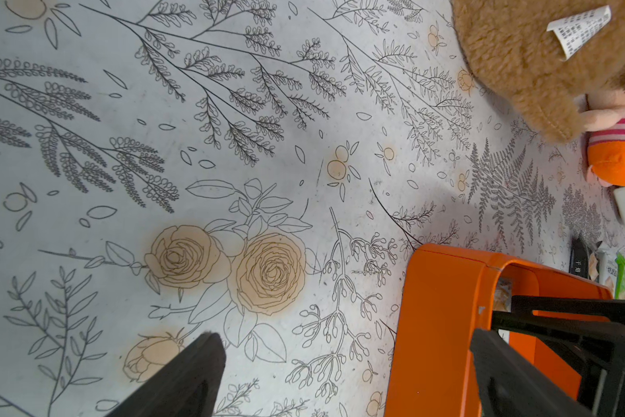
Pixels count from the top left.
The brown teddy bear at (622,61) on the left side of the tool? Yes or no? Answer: no
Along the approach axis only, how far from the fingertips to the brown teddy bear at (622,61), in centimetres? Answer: 12.3
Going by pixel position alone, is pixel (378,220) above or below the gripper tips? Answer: above
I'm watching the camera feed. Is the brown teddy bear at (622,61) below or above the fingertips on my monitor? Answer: above
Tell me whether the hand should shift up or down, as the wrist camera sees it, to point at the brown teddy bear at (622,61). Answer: up
